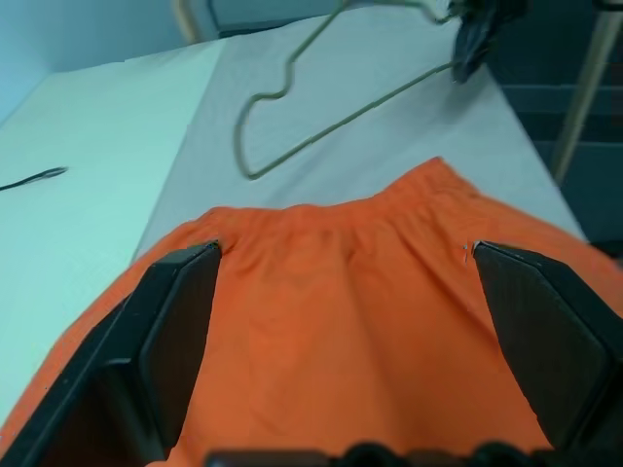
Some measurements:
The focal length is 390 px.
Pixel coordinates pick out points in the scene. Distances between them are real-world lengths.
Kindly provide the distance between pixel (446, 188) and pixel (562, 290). 0.241 m
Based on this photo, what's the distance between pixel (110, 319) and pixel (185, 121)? 0.492 m
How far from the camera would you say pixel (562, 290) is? 0.071 m
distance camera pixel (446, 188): 0.300 m
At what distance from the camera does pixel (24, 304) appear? 0.341 m
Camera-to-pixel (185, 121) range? 0.511 m
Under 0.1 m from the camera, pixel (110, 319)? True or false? True
